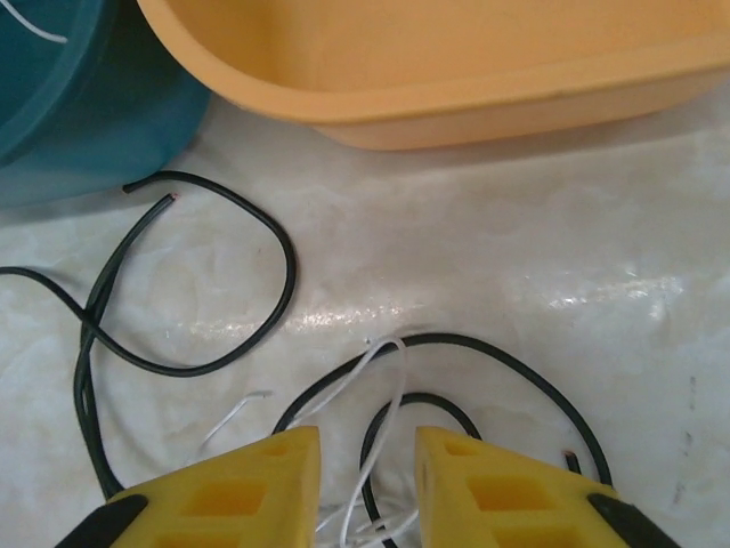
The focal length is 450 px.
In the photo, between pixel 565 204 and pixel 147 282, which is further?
pixel 147 282

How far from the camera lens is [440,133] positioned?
11.4 centimetres

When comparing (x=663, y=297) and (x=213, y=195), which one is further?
(x=213, y=195)

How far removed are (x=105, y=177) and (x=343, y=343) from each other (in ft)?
0.30

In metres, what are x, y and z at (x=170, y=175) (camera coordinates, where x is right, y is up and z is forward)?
(-0.069, 0.037, 0.158)

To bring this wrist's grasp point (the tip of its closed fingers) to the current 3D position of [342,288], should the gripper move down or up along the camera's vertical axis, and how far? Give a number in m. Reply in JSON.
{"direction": "up", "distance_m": 0.032}

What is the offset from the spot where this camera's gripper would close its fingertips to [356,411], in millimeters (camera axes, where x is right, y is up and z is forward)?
(-4, -9, 56)

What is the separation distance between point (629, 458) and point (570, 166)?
0.292 feet

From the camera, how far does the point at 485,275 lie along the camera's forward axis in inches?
5.54

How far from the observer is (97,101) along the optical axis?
4.16 inches

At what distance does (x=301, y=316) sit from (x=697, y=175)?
0.419 ft

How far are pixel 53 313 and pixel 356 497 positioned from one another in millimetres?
135

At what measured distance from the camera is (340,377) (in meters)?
0.15

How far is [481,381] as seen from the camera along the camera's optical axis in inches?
5.54

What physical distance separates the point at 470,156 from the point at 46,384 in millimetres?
180

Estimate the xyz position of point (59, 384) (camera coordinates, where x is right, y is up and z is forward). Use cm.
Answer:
(-11.9, -4.1, 17.3)

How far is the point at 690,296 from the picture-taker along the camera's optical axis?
5.08 inches

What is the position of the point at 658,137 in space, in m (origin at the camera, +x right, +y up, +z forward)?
(0.086, 0.041, 0.130)

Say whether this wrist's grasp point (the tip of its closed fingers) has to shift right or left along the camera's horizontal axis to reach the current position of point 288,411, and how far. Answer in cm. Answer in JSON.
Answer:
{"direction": "left", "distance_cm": 2.7}

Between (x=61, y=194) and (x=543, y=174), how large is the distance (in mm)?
156

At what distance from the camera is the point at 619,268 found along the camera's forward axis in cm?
13.3

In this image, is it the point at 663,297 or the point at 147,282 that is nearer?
the point at 663,297

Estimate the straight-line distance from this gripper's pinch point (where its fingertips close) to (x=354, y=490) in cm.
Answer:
6.5

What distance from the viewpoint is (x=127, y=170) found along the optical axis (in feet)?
0.47

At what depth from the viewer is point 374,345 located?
14.7 cm
